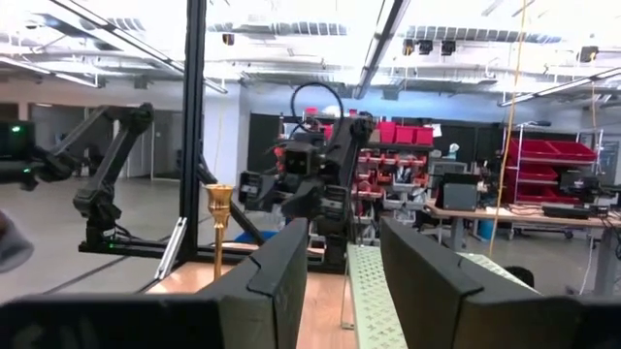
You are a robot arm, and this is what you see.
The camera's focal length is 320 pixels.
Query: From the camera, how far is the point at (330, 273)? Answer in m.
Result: 0.748
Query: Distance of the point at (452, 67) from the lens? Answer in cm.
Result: 441.4
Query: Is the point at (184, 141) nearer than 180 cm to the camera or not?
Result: Yes.
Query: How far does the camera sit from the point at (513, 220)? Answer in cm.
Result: 222.8
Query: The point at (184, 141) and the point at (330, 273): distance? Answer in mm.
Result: 470
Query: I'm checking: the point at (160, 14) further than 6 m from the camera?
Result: No.
